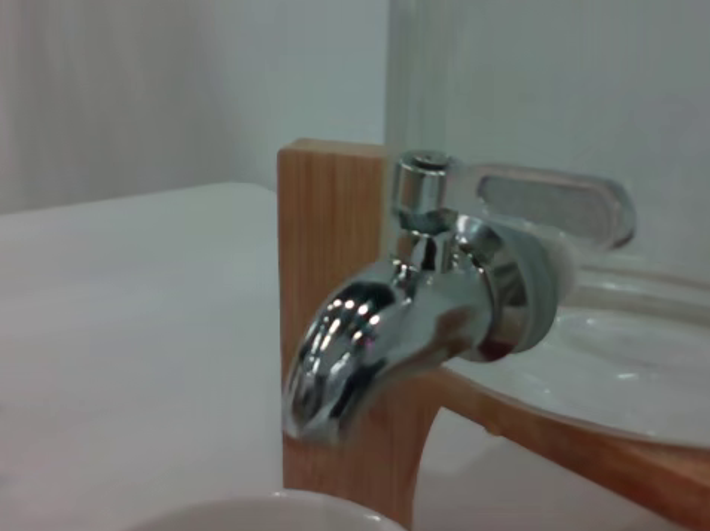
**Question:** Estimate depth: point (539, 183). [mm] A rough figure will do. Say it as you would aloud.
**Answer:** One hundred fifty-one millimetres

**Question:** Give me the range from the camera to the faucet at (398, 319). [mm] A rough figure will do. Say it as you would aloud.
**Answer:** One hundred eighty millimetres

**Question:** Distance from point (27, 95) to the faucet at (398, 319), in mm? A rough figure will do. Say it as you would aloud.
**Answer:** One thousand eleven millimetres

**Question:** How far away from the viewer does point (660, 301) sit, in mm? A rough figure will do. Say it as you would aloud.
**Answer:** One hundred ninety-six millimetres

